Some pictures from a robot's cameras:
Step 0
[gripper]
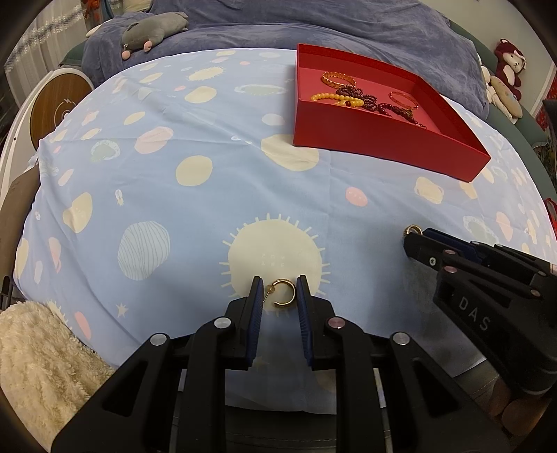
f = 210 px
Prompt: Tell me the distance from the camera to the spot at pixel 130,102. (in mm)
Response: 239 mm

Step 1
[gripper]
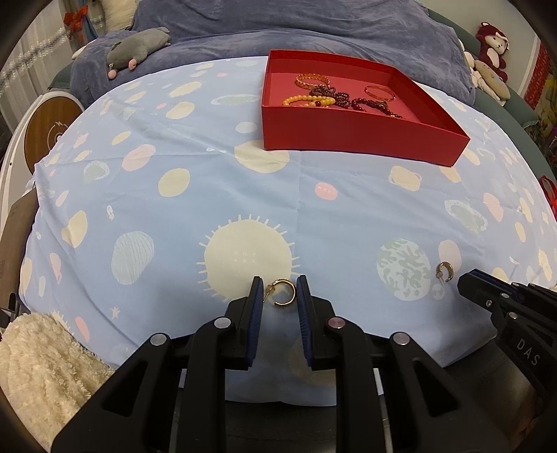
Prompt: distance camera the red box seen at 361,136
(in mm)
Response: 181 mm

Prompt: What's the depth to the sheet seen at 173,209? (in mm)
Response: 164 mm

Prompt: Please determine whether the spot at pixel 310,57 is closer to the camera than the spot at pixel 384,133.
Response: no

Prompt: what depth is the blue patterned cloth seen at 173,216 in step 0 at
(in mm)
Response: 146 mm

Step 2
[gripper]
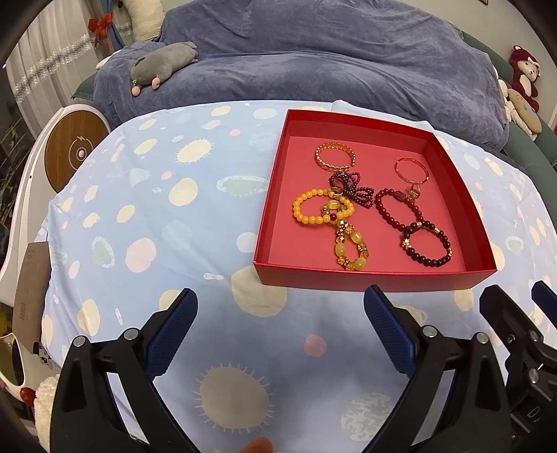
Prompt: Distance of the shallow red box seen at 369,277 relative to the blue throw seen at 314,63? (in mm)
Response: 925 mm

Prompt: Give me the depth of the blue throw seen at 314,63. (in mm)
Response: 709 mm

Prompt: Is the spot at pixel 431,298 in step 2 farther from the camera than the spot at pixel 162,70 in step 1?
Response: no

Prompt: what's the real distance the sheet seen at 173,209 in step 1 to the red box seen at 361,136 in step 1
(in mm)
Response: 182 mm

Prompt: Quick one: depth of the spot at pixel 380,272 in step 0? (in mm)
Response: 134 mm

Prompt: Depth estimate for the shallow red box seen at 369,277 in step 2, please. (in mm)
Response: 147 mm

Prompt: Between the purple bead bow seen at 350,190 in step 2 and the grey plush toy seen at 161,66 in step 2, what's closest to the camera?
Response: the purple bead bow

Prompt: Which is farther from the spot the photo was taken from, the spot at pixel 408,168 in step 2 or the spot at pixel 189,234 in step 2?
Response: the spot at pixel 408,168 in step 2

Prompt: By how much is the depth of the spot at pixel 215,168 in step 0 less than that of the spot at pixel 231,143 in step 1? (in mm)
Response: 36 mm

